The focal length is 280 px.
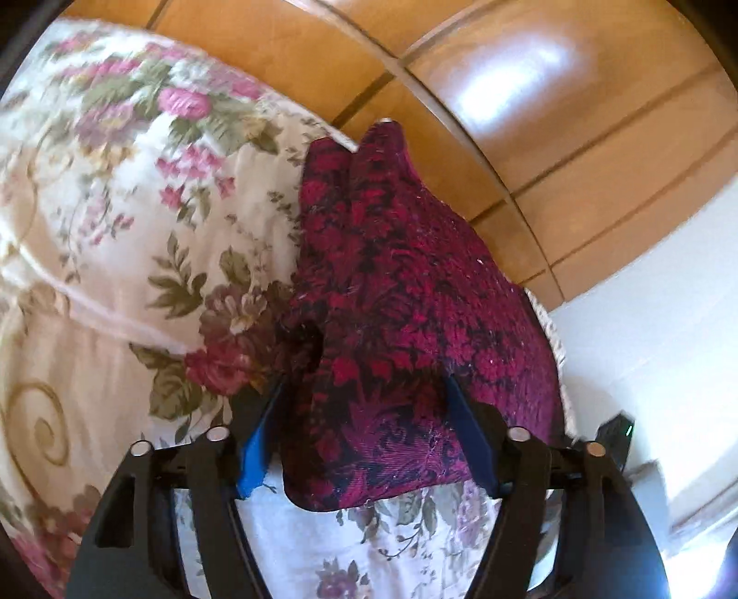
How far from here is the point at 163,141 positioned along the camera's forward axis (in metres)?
0.130

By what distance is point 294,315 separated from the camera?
12.6 centimetres

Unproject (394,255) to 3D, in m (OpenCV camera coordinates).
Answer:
(0.012, -0.026, 0.136)

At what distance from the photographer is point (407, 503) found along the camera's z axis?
0.451ft

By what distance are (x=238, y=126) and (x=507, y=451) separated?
0.278 meters

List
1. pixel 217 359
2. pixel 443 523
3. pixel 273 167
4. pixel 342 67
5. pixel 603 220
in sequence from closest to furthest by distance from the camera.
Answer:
1. pixel 217 359
2. pixel 443 523
3. pixel 273 167
4. pixel 342 67
5. pixel 603 220

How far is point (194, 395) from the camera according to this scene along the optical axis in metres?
0.094

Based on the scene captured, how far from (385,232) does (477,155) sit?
19.06 inches

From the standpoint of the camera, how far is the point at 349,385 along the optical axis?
97 mm

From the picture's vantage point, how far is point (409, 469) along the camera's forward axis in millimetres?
100

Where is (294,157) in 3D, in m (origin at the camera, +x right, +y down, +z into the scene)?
(-0.068, -0.136, 0.225)

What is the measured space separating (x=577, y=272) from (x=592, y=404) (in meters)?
0.574

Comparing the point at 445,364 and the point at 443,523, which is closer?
the point at 445,364

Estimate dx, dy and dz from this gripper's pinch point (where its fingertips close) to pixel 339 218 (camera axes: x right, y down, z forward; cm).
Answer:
(-1.8, -8.9, 3.3)

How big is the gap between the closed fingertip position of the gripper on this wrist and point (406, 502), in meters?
0.080

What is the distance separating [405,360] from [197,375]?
0.278 ft

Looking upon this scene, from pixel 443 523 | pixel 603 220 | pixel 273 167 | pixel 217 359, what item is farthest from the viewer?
pixel 603 220

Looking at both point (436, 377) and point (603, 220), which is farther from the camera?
point (603, 220)

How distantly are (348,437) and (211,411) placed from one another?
0.185 ft

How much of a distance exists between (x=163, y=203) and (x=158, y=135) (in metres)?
0.071

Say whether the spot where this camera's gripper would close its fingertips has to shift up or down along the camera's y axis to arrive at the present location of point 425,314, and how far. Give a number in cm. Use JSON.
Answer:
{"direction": "up", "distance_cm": 3.2}

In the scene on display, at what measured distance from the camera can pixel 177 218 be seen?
123 millimetres

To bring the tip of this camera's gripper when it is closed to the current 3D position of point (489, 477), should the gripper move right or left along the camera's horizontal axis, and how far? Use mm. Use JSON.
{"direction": "right", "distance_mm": 35}

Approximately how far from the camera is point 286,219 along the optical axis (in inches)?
7.36

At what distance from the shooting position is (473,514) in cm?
16.9

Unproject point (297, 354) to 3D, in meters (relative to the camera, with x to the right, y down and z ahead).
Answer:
(-0.035, 0.021, 0.132)

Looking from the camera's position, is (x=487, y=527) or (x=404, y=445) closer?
(x=404, y=445)
